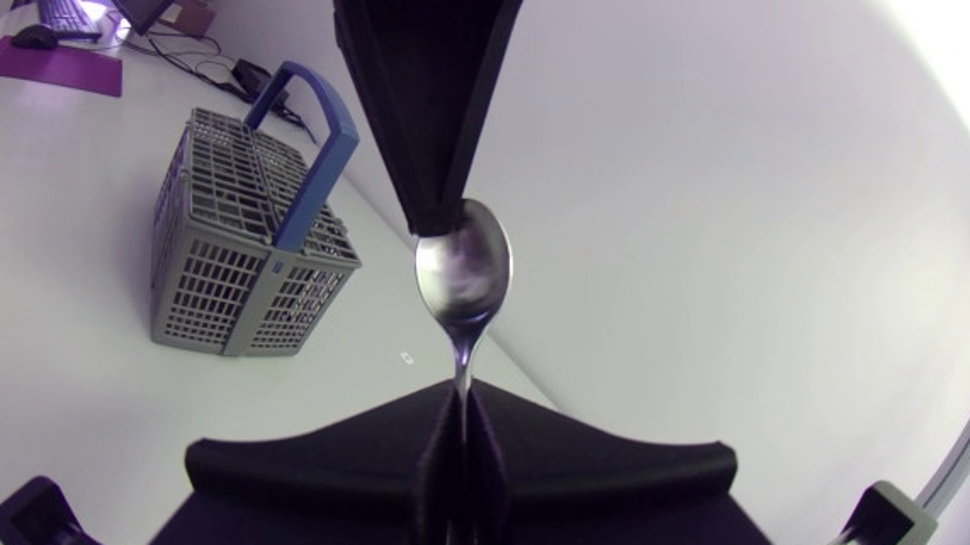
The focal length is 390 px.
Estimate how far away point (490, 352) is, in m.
0.653
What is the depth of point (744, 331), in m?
0.527
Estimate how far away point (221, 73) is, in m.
0.854
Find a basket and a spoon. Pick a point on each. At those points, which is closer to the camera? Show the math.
Basket: at (253, 257), depth ≈ 23.3 cm
Spoon: at (461, 257), depth ≈ 11.5 cm
Comparison: 11.5 < 23.3
Closer to the camera: spoon
